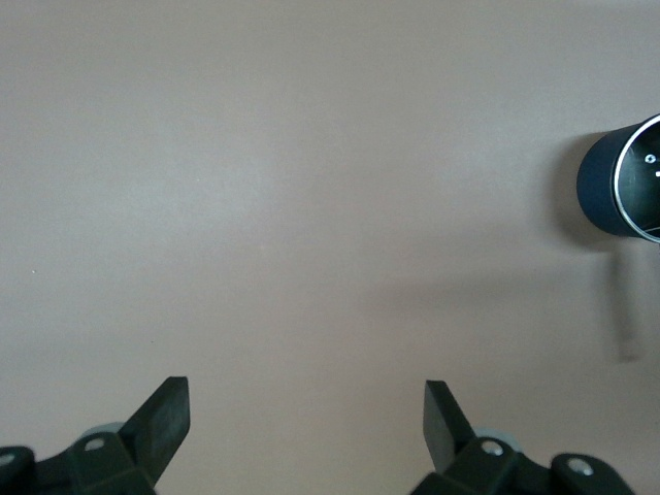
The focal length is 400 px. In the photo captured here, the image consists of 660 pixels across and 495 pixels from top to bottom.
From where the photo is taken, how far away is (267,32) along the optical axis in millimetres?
570

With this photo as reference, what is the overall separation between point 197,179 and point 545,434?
2.188 ft

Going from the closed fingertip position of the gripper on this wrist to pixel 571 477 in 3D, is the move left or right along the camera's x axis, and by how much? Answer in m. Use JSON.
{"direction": "right", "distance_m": 0.066}

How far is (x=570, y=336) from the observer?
612 mm

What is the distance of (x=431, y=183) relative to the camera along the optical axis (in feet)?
1.94

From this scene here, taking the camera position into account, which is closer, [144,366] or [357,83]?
[357,83]

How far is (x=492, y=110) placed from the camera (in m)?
0.58

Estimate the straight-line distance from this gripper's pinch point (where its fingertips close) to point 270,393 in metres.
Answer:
0.49

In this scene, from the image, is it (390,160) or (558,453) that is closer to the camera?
(390,160)

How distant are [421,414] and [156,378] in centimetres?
41.8

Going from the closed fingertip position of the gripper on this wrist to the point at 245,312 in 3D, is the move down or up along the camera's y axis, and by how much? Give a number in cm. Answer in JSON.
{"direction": "down", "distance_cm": 3.1}

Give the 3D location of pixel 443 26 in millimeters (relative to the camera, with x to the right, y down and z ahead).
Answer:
(159, -324, 569)

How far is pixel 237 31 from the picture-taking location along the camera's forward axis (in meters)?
0.57

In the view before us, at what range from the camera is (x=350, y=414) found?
0.62 m

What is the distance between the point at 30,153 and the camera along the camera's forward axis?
586mm

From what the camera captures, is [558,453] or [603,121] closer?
[603,121]

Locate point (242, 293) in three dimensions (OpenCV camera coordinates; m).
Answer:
(-0.137, 0.063, 0.607)

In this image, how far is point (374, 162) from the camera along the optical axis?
0.59 m

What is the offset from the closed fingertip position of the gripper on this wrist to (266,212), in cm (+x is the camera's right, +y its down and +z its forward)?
(-8.9, -12.0, 43.0)

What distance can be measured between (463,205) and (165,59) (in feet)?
1.59

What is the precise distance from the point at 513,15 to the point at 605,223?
1.062ft

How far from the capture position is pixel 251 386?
0.62 metres

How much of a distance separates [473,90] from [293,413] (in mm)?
558

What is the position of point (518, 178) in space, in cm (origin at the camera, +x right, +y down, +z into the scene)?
(27.4, -10.8, 59.0)

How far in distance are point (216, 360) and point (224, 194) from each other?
0.26 m
